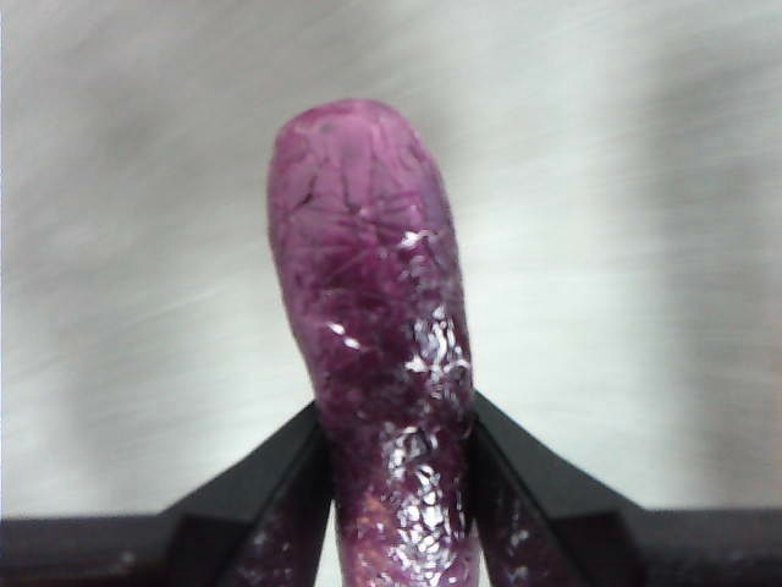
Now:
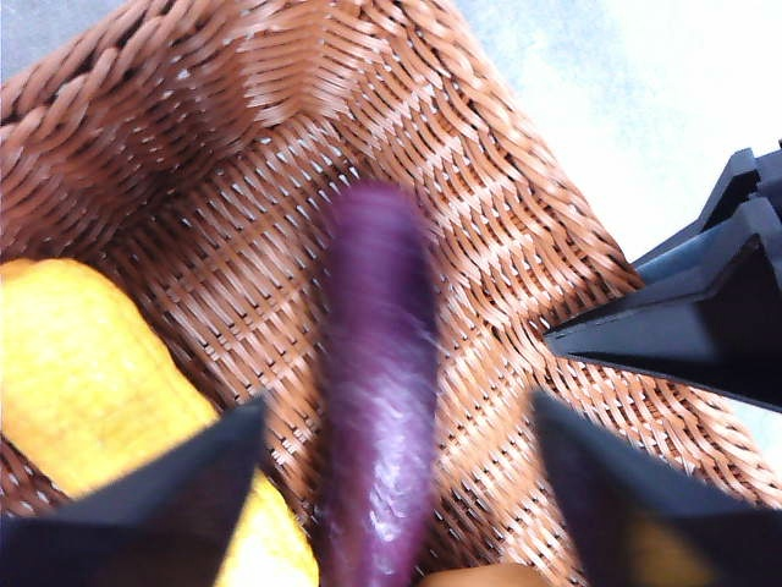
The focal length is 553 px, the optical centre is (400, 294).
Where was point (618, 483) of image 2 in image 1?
on the gripper
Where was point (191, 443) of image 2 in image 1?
on the gripper
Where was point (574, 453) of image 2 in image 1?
on the gripper
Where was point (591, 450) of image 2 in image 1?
on the gripper
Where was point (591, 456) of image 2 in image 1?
on the gripper
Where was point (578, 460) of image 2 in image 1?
on the gripper
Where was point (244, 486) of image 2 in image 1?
on the gripper
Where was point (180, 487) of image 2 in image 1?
on the gripper
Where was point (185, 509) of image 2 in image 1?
on the gripper
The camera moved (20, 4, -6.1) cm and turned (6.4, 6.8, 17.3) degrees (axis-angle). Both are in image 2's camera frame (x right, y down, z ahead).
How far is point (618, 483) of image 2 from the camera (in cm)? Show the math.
Same point in image 1: it moves with the camera, so can't triangulate
Depth by eye ≈ 7.9 cm
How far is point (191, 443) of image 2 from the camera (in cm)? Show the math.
Same point in image 1: it moves with the camera, so can't triangulate
Depth by eye ≈ 9.0 cm
